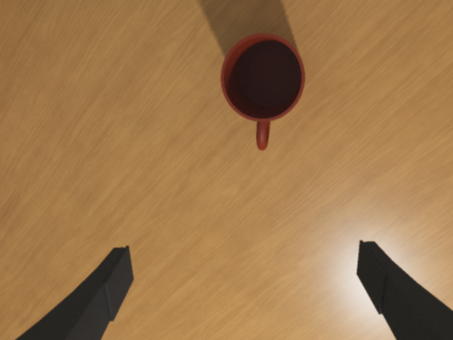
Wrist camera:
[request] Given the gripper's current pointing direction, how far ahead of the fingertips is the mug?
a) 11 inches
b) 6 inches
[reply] a
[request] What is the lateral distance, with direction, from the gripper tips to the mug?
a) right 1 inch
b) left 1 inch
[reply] a
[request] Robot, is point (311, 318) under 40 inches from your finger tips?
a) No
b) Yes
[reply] b
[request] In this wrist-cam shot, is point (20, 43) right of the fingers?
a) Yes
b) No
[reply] b
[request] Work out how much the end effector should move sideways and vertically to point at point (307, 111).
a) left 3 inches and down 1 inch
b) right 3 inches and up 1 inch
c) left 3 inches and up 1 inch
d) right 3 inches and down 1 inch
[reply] b
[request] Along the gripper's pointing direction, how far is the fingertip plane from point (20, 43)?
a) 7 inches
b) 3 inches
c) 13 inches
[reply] c
